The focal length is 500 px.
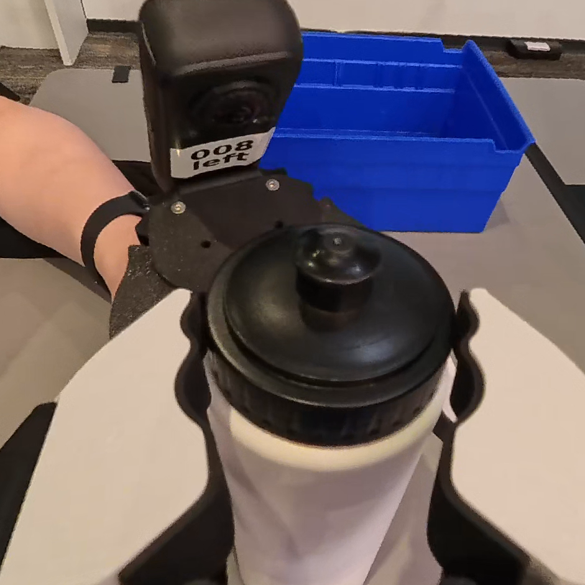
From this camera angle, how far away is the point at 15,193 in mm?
385

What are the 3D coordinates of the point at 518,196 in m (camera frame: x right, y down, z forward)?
(0.242, -0.099, 0.516)

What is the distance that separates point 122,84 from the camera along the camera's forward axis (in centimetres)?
67.5

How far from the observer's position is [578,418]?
0.081m

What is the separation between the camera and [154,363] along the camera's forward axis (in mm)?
102

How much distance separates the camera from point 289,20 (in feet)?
0.480

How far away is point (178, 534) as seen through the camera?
67mm

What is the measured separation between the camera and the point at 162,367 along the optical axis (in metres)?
0.100

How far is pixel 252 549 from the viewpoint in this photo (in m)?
0.178

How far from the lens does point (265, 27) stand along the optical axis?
14.3cm
